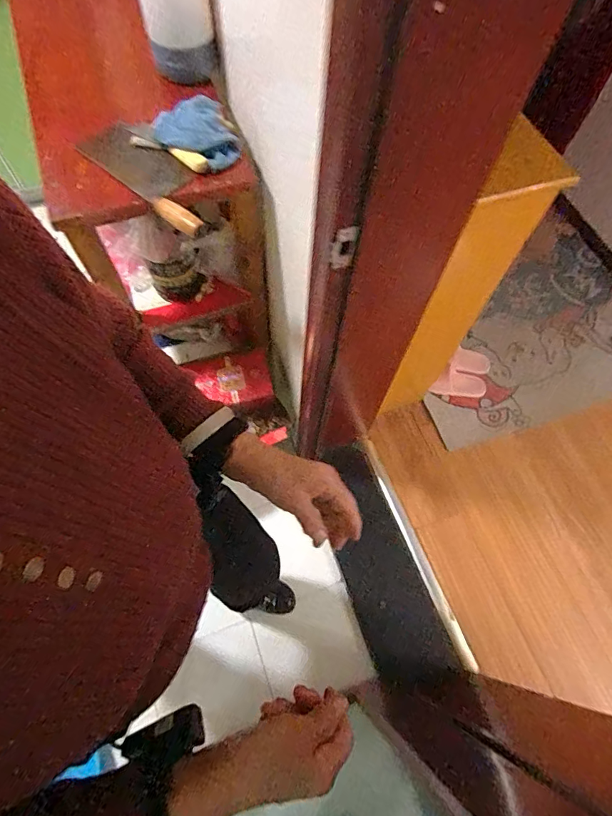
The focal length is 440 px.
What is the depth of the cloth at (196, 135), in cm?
75.7
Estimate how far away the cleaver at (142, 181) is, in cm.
74.4
